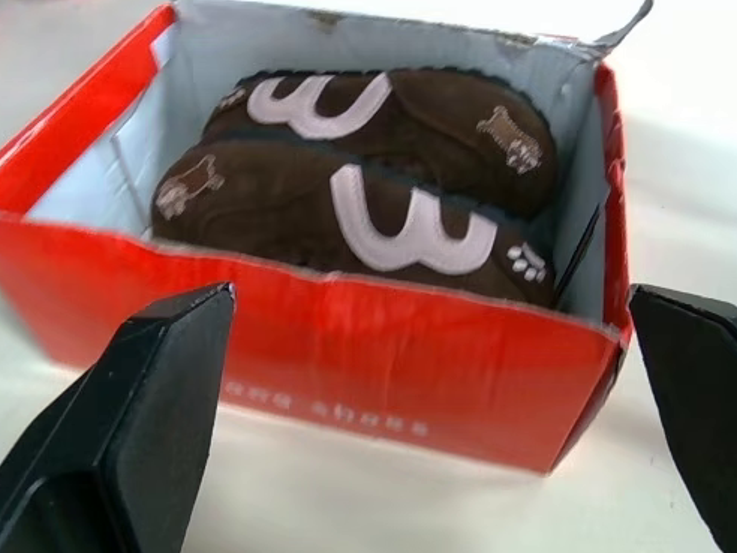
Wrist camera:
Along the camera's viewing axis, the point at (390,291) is 0.156 m out.
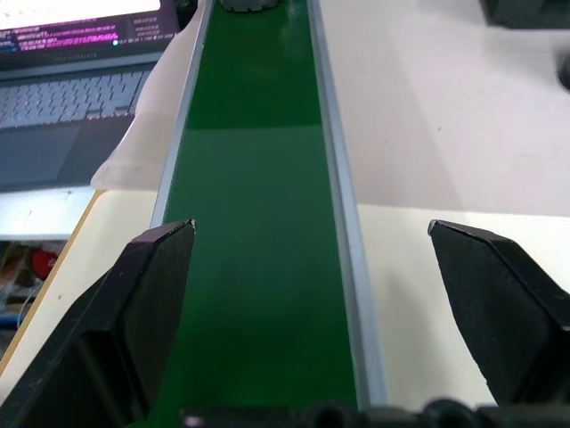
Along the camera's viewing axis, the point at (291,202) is 0.146 m out.
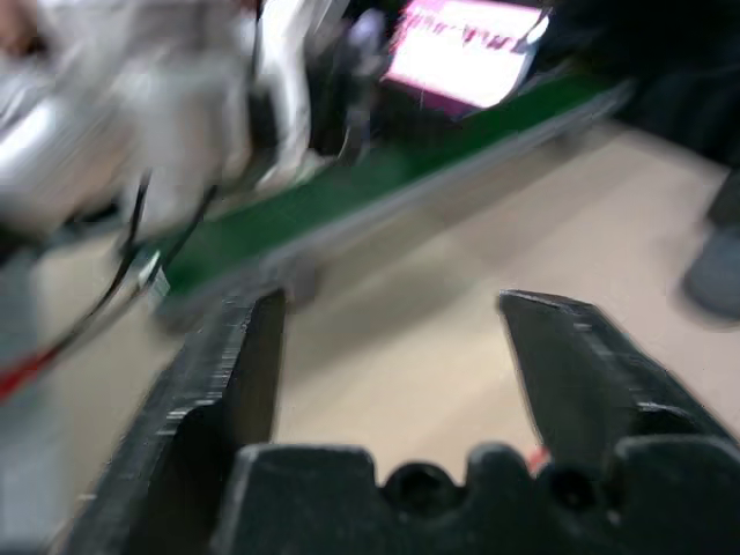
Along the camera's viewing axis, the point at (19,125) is 0.233 m out.
